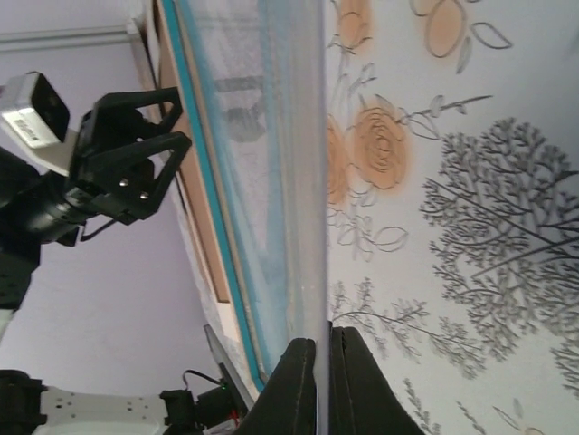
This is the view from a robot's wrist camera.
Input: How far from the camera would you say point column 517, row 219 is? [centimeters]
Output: 8.2 cm
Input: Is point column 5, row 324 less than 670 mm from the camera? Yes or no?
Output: yes
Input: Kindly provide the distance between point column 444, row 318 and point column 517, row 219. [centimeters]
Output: 4.4 cm
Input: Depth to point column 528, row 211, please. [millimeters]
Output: 79 mm
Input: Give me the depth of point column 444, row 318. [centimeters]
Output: 11.4 cm
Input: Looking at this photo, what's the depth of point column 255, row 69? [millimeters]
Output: 205 mm
